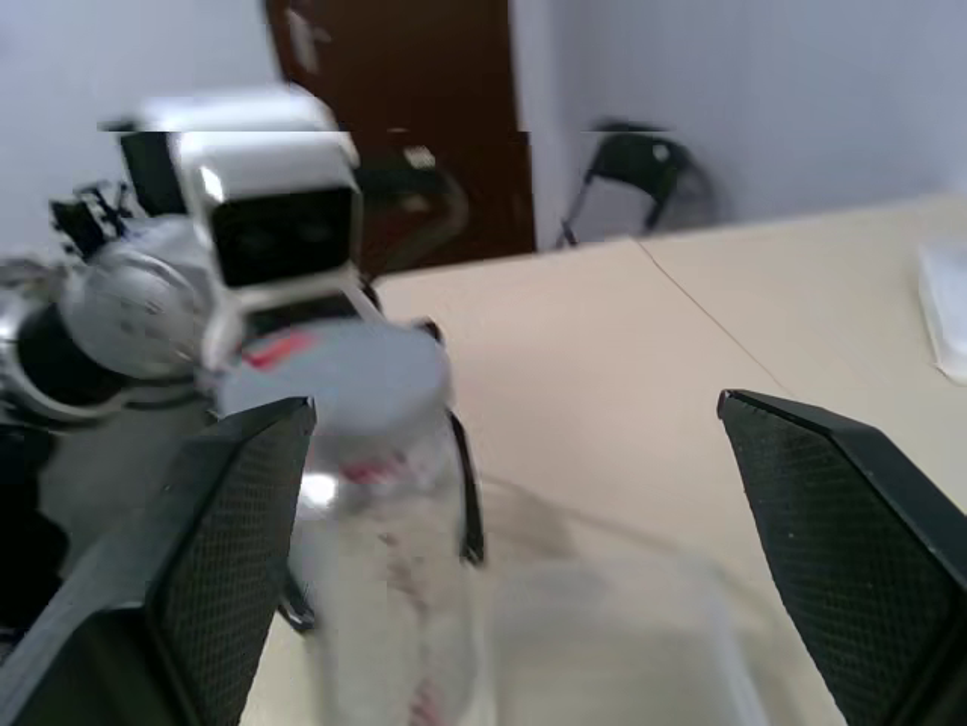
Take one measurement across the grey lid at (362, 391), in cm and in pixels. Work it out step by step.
True size ≈ 4.9 cm
Edges: (219, 391), (449, 391)
Size in the image = 449 − 219 = 230 px
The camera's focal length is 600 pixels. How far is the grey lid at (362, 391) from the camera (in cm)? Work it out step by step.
Depth = focal length × true size / size in the image = 600 × 4.9 / 230 = 12.8 cm
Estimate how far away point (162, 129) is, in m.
0.157
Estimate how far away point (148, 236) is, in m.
0.268
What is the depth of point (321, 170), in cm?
16.1
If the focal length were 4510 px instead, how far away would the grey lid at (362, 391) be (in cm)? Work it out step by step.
Depth = focal length × true size / size in the image = 4510 × 4.9 / 230 = 96.1 cm
